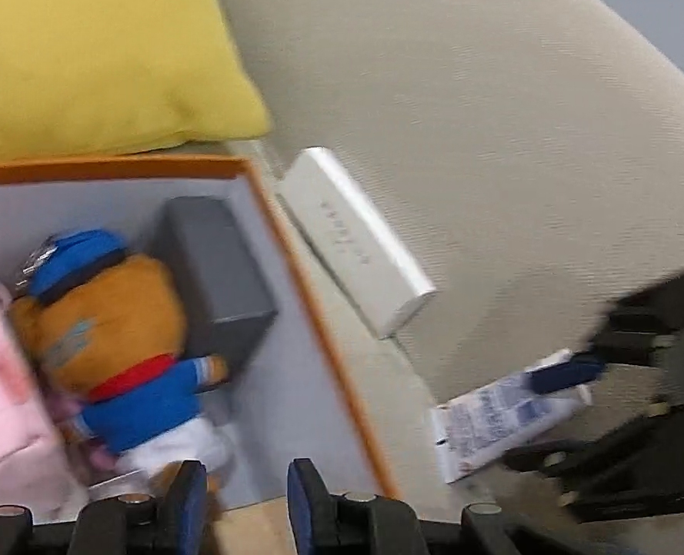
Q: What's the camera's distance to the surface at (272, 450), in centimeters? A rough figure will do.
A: Approx. 26cm
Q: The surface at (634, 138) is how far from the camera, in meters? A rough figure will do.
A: Approx. 0.35m
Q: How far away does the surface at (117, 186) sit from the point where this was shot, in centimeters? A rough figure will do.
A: Approx. 25cm
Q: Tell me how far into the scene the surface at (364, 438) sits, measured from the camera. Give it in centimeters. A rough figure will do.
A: Approx. 22cm
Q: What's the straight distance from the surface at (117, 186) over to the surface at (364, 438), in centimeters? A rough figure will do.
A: Approx. 15cm
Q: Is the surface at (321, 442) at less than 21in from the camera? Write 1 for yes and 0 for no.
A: 1
